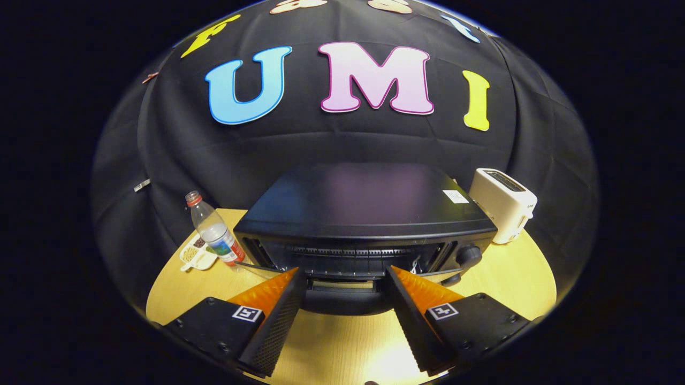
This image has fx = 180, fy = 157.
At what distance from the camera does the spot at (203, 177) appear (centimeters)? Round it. 50
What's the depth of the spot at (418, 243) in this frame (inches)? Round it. 6
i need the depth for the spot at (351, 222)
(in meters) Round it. 0.18
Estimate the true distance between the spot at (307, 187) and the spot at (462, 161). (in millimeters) 599
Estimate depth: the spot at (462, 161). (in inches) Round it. 22
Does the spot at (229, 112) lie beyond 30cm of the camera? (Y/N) Y
